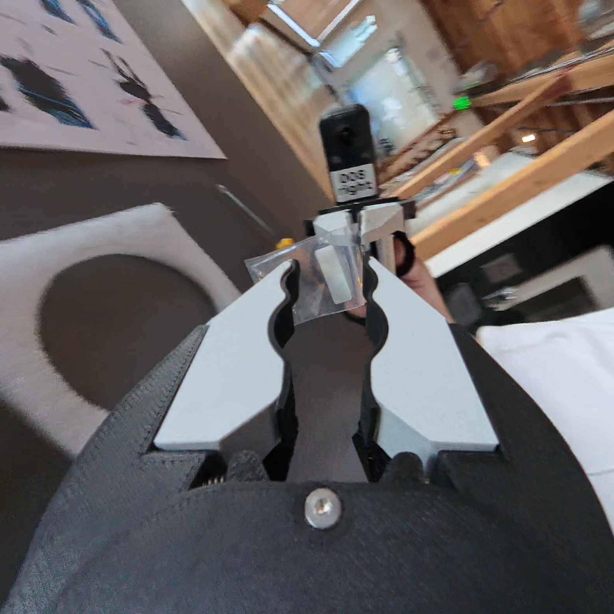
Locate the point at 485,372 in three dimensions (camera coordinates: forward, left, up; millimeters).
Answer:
(76, -45, -16)

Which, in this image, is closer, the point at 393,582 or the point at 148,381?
the point at 393,582

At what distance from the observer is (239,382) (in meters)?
0.08

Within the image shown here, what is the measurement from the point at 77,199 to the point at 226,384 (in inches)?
6.22

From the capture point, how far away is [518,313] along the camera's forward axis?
4.31 meters

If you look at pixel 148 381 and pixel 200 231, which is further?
pixel 200 231

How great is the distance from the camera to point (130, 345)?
0.16m

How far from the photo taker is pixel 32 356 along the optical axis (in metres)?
0.12

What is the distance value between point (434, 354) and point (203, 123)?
1.088 feet

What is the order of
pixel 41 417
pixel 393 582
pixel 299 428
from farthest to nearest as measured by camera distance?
1. pixel 299 428
2. pixel 41 417
3. pixel 393 582

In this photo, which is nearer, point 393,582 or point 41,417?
point 393,582

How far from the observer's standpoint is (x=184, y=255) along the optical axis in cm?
19.8

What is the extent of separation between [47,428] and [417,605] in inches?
4.99

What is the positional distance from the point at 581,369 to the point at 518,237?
4.99 m

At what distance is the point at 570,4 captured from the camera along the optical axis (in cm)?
291.7

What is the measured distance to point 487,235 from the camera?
462.6cm

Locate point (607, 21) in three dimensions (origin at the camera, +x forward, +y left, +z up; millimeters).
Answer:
(2018, -2236, 2127)

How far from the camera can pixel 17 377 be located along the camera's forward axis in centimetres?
11.6

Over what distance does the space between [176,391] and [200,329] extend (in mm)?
23

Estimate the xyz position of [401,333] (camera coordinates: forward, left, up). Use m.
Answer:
(0.089, -0.028, -0.007)

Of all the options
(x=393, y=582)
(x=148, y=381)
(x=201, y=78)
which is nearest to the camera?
(x=393, y=582)

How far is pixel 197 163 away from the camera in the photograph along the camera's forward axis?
271 millimetres

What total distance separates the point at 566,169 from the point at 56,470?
2.60 metres
